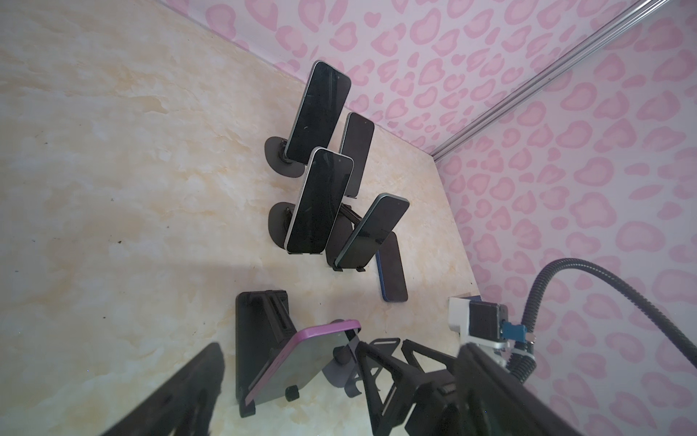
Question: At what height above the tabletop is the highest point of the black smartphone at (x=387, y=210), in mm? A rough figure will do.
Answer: 144 millimetres

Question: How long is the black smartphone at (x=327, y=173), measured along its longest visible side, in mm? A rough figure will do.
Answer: 144 millimetres

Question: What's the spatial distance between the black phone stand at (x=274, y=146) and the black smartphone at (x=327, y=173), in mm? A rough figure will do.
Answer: 175 millimetres

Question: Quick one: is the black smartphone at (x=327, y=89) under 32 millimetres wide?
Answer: No

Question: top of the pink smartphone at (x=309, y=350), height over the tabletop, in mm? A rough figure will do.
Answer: 154 millimetres

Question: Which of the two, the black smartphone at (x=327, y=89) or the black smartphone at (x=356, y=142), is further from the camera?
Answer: The black smartphone at (x=356, y=142)

